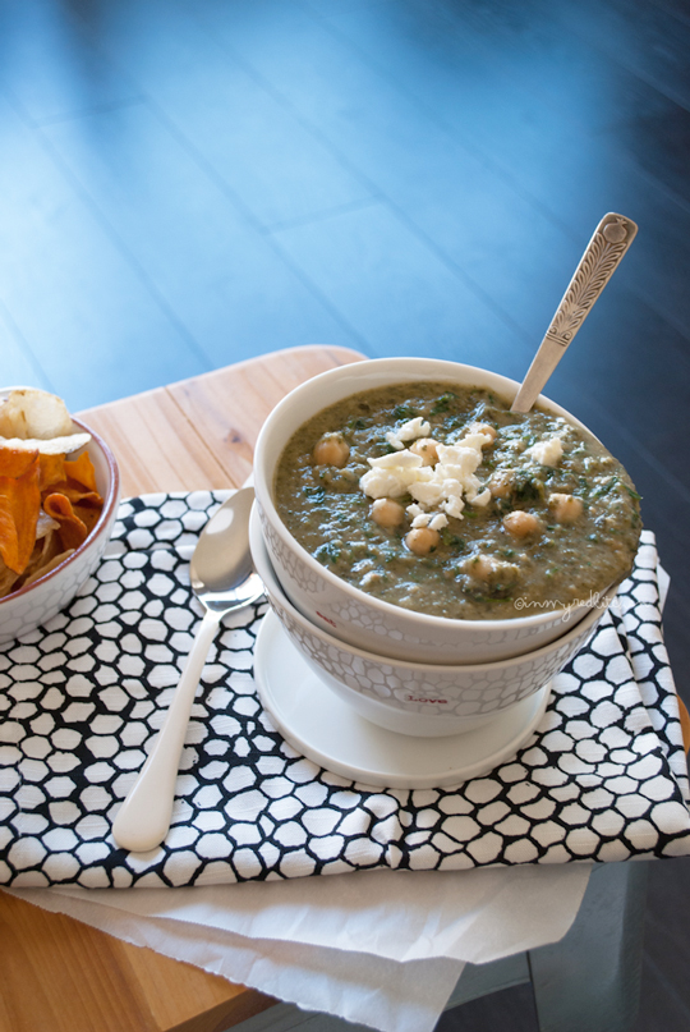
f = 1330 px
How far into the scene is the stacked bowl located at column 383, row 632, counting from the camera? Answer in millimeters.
~449 millimeters
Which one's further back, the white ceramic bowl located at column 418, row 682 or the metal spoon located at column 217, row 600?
The metal spoon
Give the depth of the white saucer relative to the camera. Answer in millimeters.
~529 millimeters
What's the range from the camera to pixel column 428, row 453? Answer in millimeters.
~489 millimeters
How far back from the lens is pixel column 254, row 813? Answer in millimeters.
~513 millimeters
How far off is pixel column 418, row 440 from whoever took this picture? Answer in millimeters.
~497 millimeters
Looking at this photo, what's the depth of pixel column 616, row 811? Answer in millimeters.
~511 millimeters
